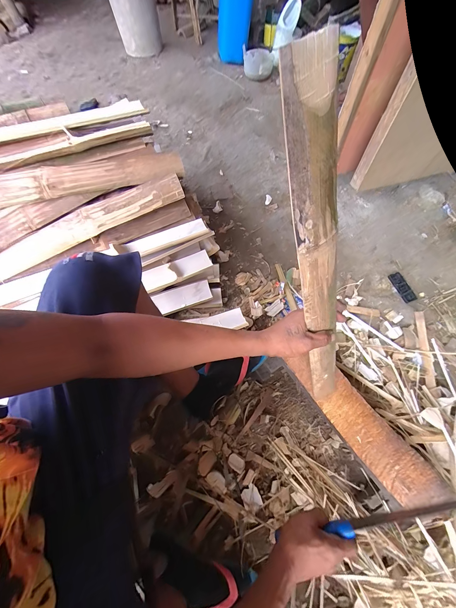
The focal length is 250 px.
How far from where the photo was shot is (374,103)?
0.801 metres

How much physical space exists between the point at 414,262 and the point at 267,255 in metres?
0.525

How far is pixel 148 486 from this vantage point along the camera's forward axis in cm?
57.1

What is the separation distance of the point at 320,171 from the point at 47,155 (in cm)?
63.9

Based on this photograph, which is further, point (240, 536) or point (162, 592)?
point (240, 536)

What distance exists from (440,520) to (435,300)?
2.037 ft

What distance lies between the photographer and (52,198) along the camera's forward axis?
22.24 inches

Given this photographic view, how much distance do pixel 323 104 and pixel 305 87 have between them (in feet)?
0.075

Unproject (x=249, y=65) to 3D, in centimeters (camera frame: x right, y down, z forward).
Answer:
(14.0, -157.0, 161.2)

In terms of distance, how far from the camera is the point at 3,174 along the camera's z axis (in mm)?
557

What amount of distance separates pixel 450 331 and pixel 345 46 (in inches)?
79.30

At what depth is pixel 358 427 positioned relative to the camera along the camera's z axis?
546 mm

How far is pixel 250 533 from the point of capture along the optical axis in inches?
21.65

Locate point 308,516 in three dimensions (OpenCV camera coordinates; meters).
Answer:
(0.126, 0.334, 0.385)

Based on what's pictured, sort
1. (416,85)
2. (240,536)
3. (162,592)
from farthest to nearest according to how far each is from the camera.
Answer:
(416,85)
(240,536)
(162,592)

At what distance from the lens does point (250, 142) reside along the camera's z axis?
1.209 metres

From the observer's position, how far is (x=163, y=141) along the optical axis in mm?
1254

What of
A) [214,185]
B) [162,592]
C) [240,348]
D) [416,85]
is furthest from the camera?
[214,185]

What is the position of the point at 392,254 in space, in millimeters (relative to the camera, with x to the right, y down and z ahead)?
(594, -177, 884)

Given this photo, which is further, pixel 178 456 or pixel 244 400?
pixel 244 400

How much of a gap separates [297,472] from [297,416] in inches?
4.88

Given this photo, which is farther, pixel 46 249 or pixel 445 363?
pixel 445 363

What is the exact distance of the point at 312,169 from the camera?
241 mm
